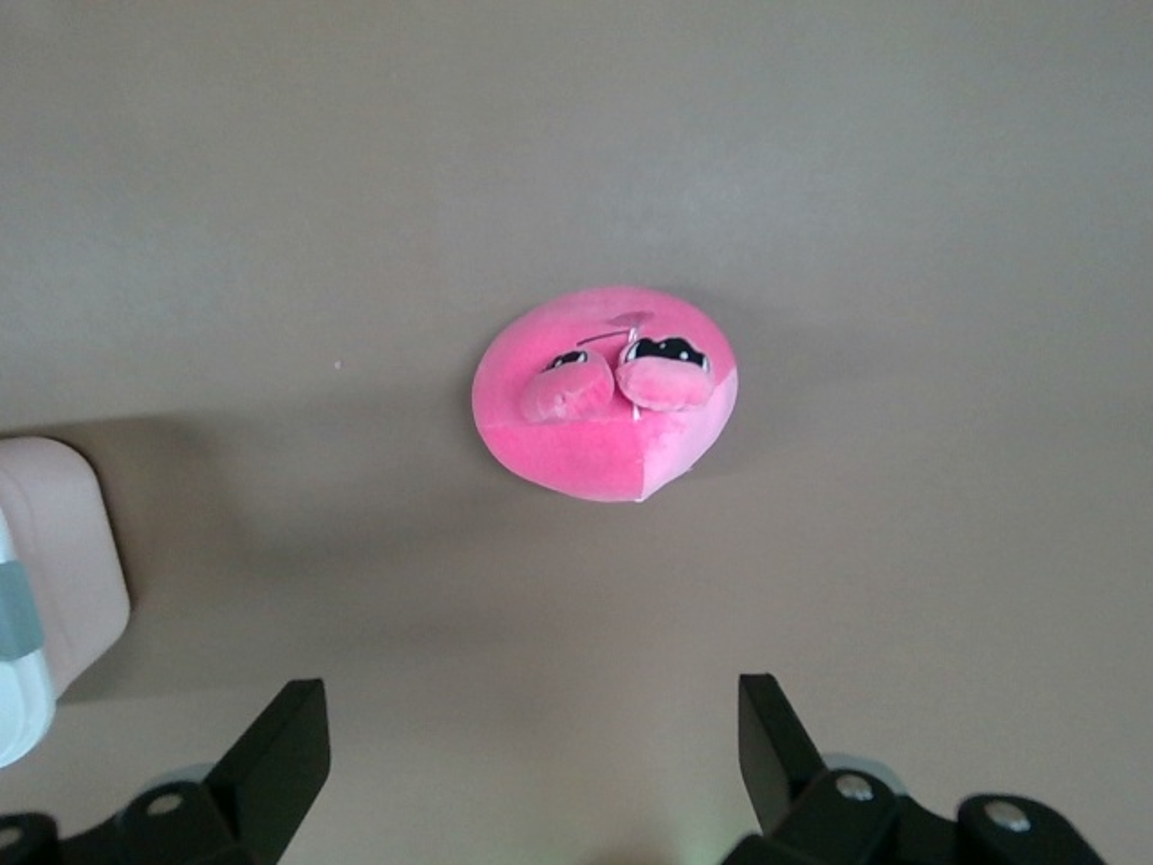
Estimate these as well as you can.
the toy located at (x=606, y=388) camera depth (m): 0.387
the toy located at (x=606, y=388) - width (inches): 7.2
